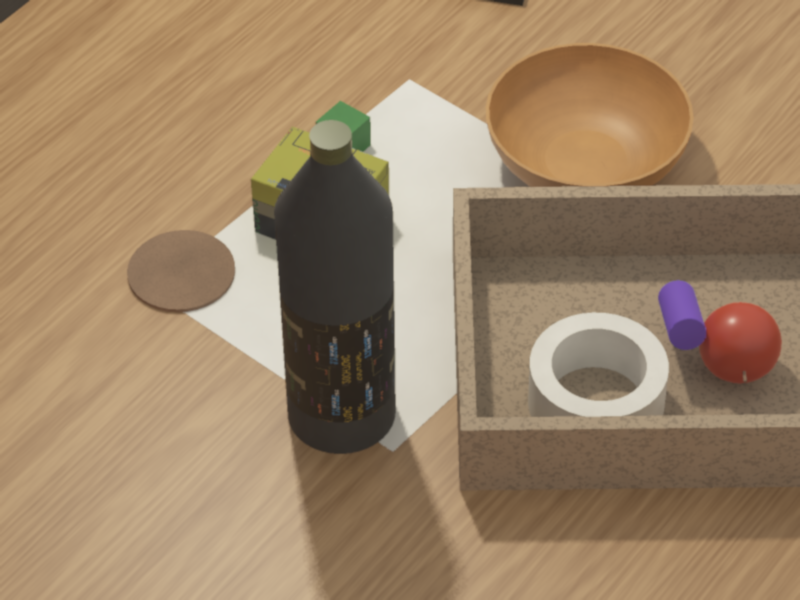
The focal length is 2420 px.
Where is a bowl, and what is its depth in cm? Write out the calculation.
Position in the image: (588, 117)
Edge pixels: (486, 114), (692, 114)
Span in the image = 692 - 486 = 206 px
Physical span ≈ 17.9 cm
Depth = focal length × physical span / span in the image = 2420 × 17.9 / 206 = 210.3 cm
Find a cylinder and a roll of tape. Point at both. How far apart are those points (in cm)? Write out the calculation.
Cylinder: pixel (682, 315), depth ≈ 193.1 cm
Roll of tape: pixel (600, 350), depth ≈ 196.6 cm
Difference in the image plane ≈ 6.9 cm
Depth difference = 196.6 - 193.1 = 3.5 cm
Straight-line distance = √(difference in the image plane² + depth difference²) = √(6.9² + 3.5²) = 7.7 cm
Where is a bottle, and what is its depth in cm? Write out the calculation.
Position in the image: (337, 297)
Edge pixels: (279, 289), (393, 284)
Span in the image = √((393 - 279)² + (289 - 284)²) = 114 px
Physical span ≈ 8.6 cm
Depth = focal length × physical span / span in the image = 2420 × 8.6 / 114 = 182.6 cm
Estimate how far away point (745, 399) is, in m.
1.958
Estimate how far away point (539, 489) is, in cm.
190.2
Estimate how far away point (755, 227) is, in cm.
204.0
